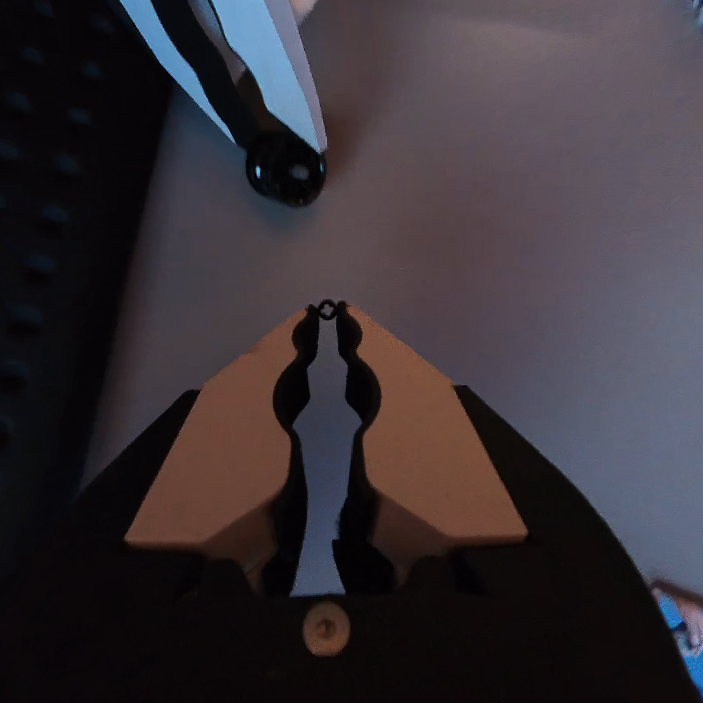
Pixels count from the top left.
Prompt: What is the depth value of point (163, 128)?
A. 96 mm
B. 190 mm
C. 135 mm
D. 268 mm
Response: B. 190 mm

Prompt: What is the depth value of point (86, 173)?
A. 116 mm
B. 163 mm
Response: B. 163 mm

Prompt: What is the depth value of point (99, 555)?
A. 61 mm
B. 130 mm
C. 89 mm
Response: A. 61 mm

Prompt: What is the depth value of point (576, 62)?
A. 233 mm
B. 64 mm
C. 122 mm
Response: A. 233 mm

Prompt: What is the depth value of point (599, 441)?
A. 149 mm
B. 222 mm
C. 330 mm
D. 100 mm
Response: B. 222 mm

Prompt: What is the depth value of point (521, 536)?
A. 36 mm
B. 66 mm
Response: B. 66 mm

